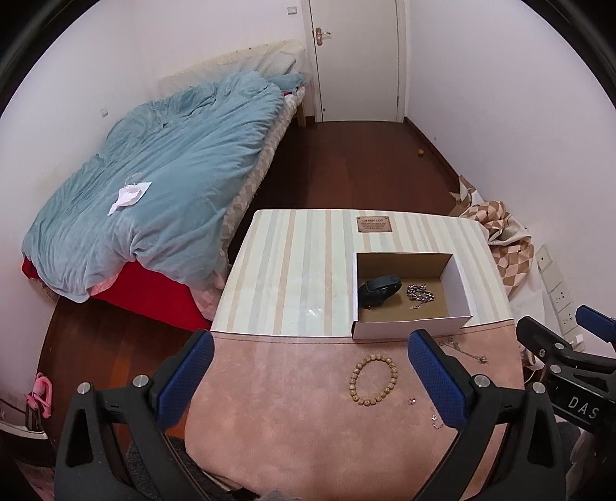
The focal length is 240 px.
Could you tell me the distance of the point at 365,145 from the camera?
1719mm

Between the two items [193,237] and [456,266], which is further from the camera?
[193,237]

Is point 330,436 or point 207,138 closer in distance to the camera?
point 330,436

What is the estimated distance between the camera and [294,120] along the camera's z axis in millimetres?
2119

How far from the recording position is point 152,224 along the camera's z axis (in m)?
0.38

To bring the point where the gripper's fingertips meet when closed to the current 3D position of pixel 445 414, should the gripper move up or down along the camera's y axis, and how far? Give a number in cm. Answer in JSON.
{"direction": "down", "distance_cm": 2.1}

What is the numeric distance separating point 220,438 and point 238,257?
35.5 centimetres

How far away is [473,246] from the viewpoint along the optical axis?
44.1 centimetres

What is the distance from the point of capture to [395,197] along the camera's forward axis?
126.8 centimetres

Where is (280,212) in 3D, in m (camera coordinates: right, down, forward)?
(-0.070, -0.119, 0.562)

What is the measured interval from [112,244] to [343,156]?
1.59 m

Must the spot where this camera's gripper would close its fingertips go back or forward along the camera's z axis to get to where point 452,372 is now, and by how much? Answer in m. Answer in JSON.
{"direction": "back", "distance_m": 0.062}

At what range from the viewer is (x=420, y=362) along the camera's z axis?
0.09m

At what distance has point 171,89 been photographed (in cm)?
162.8

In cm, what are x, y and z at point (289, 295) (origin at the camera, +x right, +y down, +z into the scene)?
(-3.6, 6.1, 41.6)

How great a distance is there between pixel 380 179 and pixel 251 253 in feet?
3.86

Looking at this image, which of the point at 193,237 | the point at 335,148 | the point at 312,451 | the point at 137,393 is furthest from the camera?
the point at 335,148

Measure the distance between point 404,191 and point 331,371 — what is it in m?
1.26

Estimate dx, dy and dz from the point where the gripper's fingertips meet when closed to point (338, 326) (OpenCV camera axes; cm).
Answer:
(4.7, 7.1, 24.1)

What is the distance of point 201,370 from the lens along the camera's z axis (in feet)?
0.29

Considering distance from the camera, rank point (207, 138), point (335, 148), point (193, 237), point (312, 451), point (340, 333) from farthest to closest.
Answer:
point (335, 148) > point (207, 138) > point (193, 237) > point (340, 333) > point (312, 451)

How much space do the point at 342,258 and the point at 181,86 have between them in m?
2.50

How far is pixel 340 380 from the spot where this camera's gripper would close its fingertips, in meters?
0.24

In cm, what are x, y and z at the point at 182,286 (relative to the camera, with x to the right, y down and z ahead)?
(-29.4, 5.7, 48.9)

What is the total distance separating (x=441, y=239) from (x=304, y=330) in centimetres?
35.0

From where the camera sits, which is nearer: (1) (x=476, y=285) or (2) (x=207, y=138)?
(1) (x=476, y=285)

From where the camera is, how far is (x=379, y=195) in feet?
4.22
